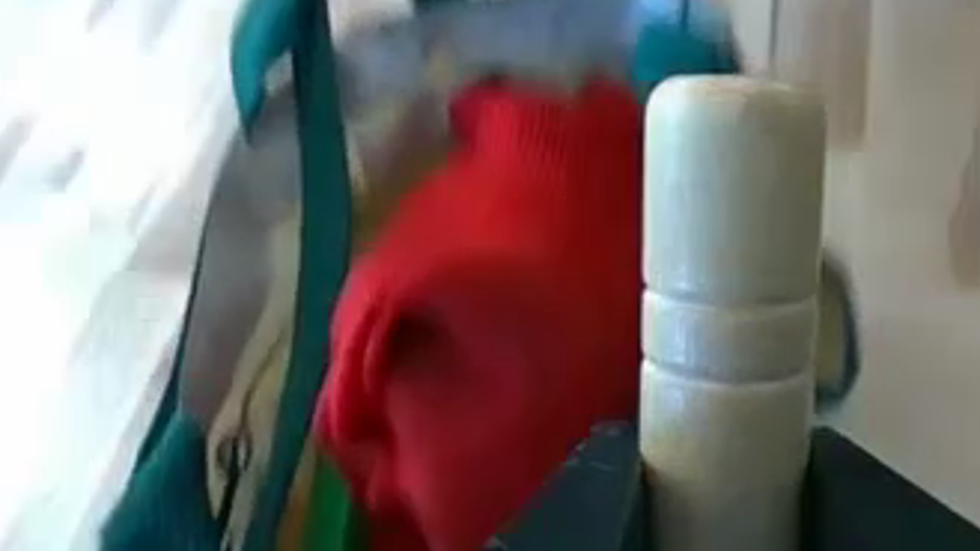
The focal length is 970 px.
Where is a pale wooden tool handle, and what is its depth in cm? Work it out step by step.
Pixel: (737, 129)
Edge pixels: (643, 457), (804, 461)
Size in the image = √((804 - 643)² + (461 - 457)²) = 161 px
Physical size ≈ 1.6 cm
Depth = focal length × physical size / size in the image = 970 × 1.6 / 161 = 9.6 cm
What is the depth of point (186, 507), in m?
0.19
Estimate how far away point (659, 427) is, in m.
0.10
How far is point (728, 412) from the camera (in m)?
0.09
